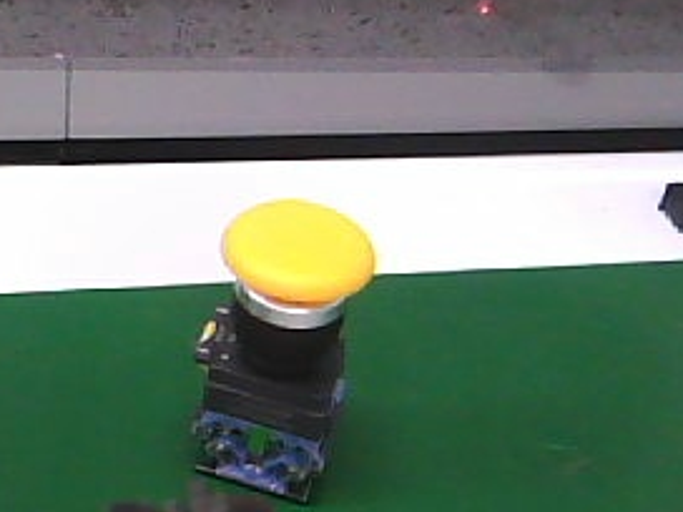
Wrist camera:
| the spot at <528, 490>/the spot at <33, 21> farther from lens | The spot at <33, 21>. |
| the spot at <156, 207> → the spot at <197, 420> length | 24.2 cm. |
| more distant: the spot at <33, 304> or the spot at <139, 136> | The spot at <139, 136>. |
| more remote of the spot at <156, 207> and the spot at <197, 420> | The spot at <156, 207>. |
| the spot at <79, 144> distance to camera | 58.5 cm. |
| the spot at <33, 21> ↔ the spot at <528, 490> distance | 30.0 cm. |
